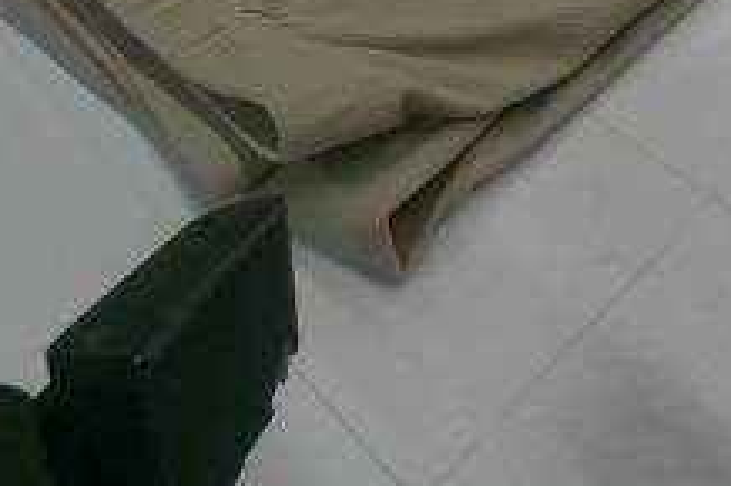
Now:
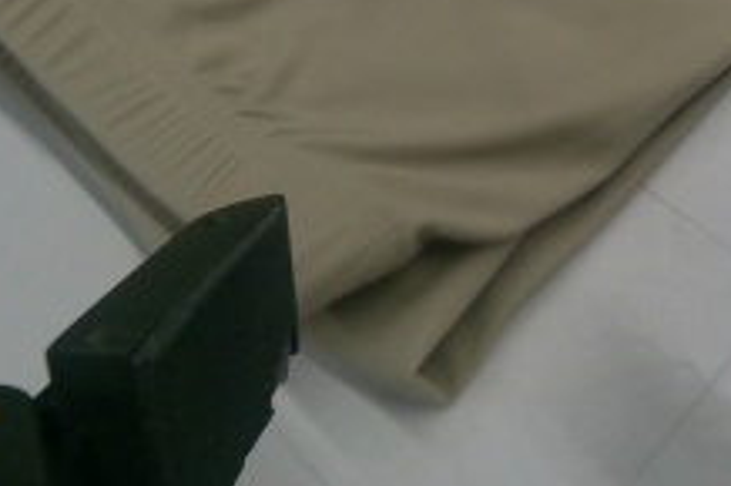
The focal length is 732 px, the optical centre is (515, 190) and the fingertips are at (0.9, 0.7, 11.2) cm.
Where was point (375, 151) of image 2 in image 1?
[368, 40]
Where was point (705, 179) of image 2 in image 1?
[649, 98]
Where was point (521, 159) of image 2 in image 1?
[497, 50]
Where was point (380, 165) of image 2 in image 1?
[372, 50]
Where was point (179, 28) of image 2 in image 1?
out of view
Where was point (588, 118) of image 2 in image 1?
[557, 20]
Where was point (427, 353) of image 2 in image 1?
[400, 202]
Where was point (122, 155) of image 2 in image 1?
[140, 33]
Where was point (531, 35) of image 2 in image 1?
out of view
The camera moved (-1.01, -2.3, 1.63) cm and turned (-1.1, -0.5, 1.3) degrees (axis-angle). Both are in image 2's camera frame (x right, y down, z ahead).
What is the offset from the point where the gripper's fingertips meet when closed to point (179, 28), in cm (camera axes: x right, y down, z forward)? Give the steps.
In image 1: out of view, so can't triangulate
Depth by eye ~ 17.2 cm
Right of the camera = (x - centre x) * depth / focal length = (179 - 515) * 17.2 / 732 = -7.9 cm
Down from the camera = (y - centre y) * depth / focal length = (28 - 190) * 17.2 / 732 = -3.8 cm
Offset = (right, down, depth) - fingertips = (-7.9, -3.8, 17.2) - (0.9, 0.7, 11.2) = (-8.8, -4.5, 6.0) cm
Between the fingers? no
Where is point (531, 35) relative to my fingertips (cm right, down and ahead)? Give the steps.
In image 1: out of view, so can't triangulate
Depth by eye ~ 17.3 cm
Right of the camera = (x - centre x) * depth / focal length = (531 - 515) * 17.3 / 732 = 0.4 cm
Down from the camera = (y - centre y) * depth / focal length = (35 - 190) * 17.3 / 732 = -3.7 cm
Offset = (right, down, depth) - fingertips = (0.4, -3.7, 17.3) - (0.9, 0.7, 11.2) = (-0.5, -4.4, 6.1) cm
Between the fingers? no
